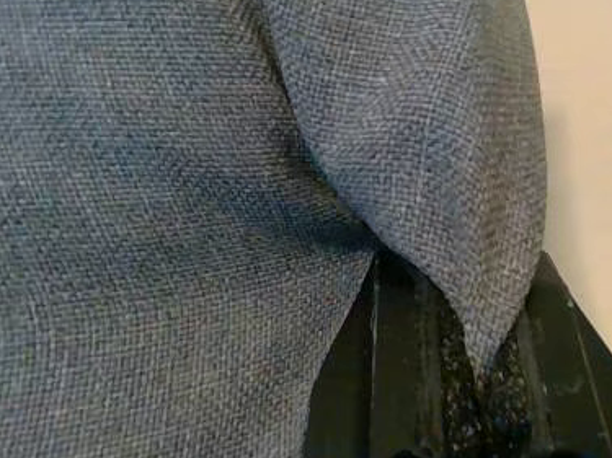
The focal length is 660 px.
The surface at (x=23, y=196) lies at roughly 8 cm from the camera.
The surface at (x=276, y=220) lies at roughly 9 cm from the camera.
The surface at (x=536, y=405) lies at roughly 7 cm from the camera.
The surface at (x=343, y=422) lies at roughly 7 cm from the camera.
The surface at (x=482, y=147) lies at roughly 7 cm from the camera.
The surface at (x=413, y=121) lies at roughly 8 cm from the camera.
